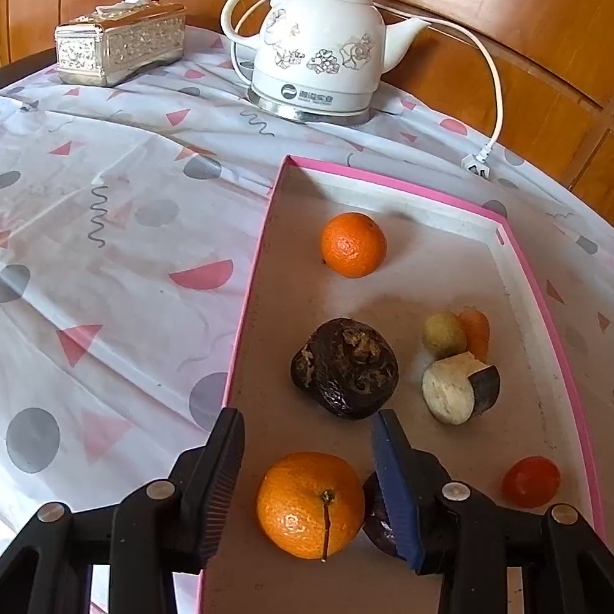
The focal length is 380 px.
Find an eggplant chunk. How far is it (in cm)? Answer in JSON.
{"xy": [459, 387], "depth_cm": 16.4}
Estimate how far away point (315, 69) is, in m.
0.326
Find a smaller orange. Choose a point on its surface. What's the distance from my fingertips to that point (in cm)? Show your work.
Where the fingertips would meet: pixel (305, 417), depth ≈ 13.1 cm
Smaller orange: pixel (352, 245), depth ≈ 20.5 cm
Ahead = object depth − fingertip depth = 20.5 − 13.1 = 7.4 cm
Right of the fingertips ≈ 2.6 cm
Down from the fingertips ≈ -7.6 cm
Distance = √(ahead² + right² + down²) = √(7.4² + 2.6² + (-7.6)²) = 10.9 cm
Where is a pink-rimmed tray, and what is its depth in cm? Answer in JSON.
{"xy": [545, 324], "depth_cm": 21.2}
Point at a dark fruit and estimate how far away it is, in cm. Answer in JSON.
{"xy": [377, 518], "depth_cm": 12.6}
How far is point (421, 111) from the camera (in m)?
0.424
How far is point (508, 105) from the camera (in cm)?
38.5
